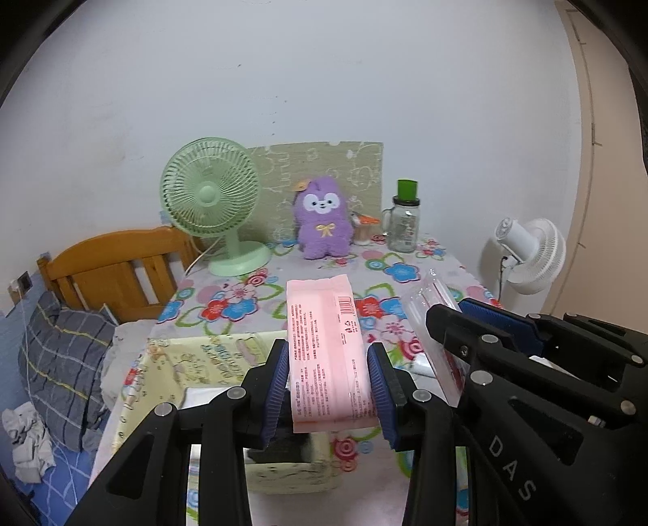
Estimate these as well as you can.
Q: From the camera's view, to catch the purple plush toy before it topples sideways into the white fan near (536, 245), put the support on its right or left side?
A: right
Q: Numbering the items starting from the image's right edge, which gets number 1, the green desk fan near (210, 179) or the purple plush toy?
A: the purple plush toy
Q: If things can only be pushed rightward in the camera's view, which of the white fan near (536, 245) or the pink packet near (329, 375) should be pushed to widen the gap between them?
A: the white fan
